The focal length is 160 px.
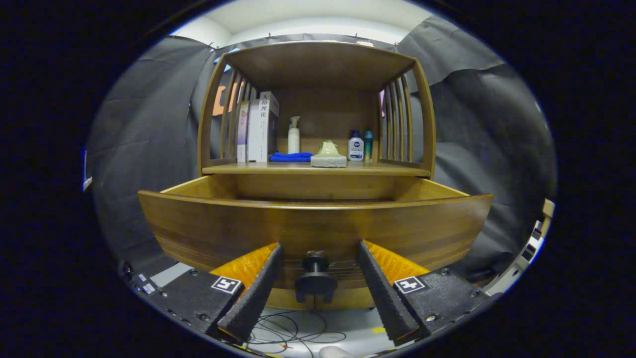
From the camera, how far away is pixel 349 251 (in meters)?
0.143

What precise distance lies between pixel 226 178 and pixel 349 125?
1.663 ft

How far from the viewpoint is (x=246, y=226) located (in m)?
0.134

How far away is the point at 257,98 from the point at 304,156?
0.392 metres

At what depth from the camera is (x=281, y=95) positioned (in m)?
0.571

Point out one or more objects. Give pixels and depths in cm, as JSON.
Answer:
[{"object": "pulled-out drawer", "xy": [208, 223], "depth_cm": 13.1}]

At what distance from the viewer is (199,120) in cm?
26.1

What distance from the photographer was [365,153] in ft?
2.062

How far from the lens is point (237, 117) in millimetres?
433

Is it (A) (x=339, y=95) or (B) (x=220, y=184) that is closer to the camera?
(B) (x=220, y=184)

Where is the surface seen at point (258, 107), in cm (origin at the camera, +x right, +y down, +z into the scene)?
(-20.7, -27.5, 43.1)

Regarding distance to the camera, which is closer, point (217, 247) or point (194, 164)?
point (217, 247)

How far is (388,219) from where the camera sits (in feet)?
0.452

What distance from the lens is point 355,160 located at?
60.9 cm

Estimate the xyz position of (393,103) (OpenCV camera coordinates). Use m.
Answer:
(0.247, -0.312, 0.454)

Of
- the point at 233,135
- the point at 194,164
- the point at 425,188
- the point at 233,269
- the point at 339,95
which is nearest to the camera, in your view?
the point at 233,269

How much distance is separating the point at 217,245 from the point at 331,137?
0.583 m

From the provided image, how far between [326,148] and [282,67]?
15.27 inches
